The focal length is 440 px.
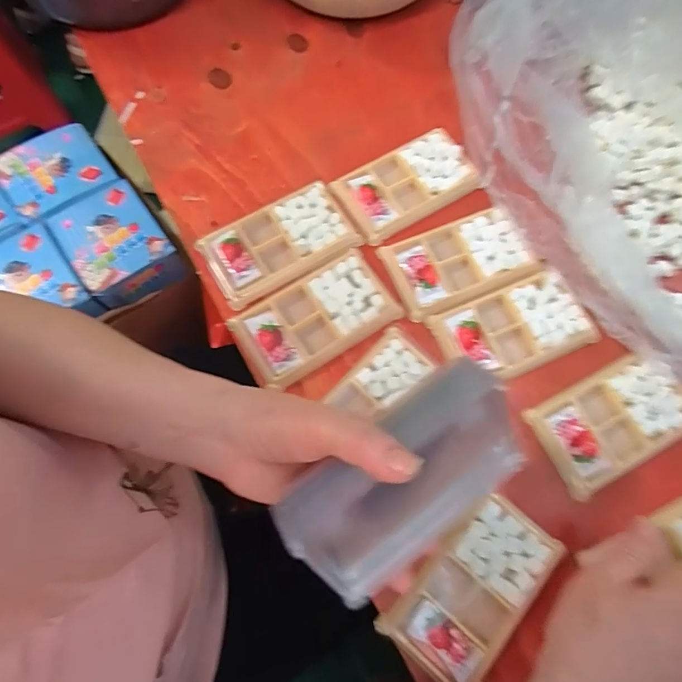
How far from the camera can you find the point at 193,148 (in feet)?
1.48

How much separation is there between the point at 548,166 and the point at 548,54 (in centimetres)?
18.5

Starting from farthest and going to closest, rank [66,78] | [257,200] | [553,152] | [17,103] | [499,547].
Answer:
[66,78] → [17,103] → [257,200] → [553,152] → [499,547]

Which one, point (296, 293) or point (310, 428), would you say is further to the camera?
point (296, 293)

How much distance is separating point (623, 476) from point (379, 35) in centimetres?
51.3

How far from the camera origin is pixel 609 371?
388 mm

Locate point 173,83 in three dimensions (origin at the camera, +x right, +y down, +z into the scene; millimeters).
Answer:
(-184, -283, 483)

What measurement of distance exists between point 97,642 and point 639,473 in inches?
15.98

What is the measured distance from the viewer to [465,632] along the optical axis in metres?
0.32

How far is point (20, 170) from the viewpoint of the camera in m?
0.75

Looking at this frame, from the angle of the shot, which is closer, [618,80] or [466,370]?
[466,370]

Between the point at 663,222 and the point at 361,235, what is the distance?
30.1 centimetres

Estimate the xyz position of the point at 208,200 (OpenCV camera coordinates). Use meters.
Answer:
(-0.132, -0.140, 0.436)

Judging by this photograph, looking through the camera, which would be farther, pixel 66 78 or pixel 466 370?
pixel 66 78

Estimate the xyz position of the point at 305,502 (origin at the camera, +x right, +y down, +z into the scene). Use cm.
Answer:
(-1.9, 8.4, 22.9)

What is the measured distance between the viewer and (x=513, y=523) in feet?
1.14

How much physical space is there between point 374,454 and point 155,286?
646 mm

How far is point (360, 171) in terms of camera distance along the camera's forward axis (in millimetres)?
436

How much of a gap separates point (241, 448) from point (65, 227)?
25.37 inches

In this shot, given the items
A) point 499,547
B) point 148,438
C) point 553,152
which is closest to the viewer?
point 148,438

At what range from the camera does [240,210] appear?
431 mm

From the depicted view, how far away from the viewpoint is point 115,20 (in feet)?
1.64

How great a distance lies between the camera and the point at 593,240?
40.2 cm
